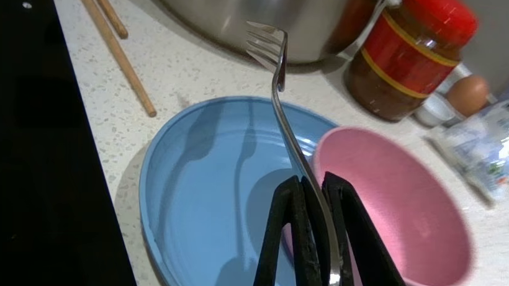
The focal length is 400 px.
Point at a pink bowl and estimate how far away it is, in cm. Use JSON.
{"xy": [408, 204], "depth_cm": 27.8}
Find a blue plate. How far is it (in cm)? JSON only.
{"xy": [215, 164], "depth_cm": 25.5}
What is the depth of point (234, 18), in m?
0.327
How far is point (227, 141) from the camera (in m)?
0.269
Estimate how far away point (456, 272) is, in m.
0.228
